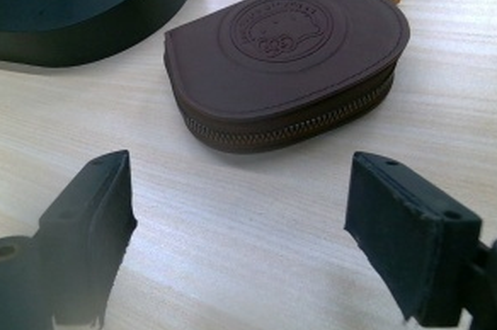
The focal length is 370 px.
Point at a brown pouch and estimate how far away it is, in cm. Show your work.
Location: (281, 63)
Edge pixels: (179, 108), (405, 17)
Apparent size = √((405 − 179)² + (108 − 17)²) = 244 px
Actual size ≈ 10.8 cm
Depth = focal length × actual size / apparent size = 370 × 10.8 / 244 = 16.4 cm
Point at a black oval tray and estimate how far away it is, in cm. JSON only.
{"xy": [50, 7], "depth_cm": 28.7}
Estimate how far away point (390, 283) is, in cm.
8.3
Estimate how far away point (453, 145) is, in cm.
15.2
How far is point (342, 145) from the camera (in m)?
0.164
